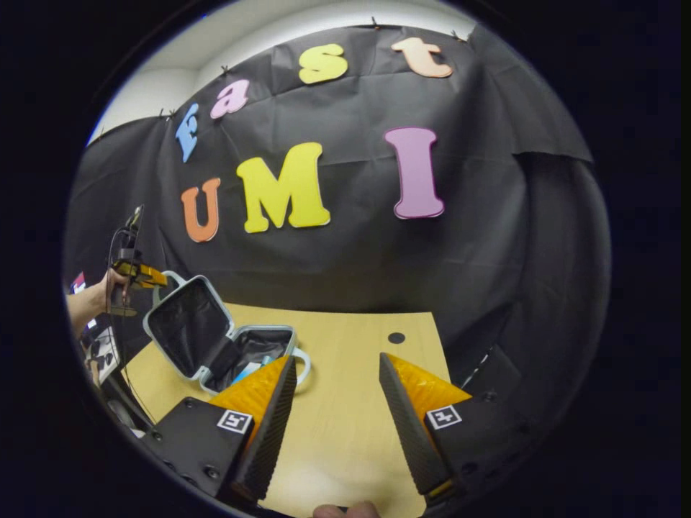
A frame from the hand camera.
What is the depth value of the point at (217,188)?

About 77.1 cm.

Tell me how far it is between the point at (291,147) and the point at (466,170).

Roughly 55.9 cm in a straight line.

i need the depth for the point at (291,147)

69.0 cm or so.

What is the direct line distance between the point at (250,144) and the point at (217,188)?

Estimated: 22.6 cm.

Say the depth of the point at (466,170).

Depth: 62.4 cm.

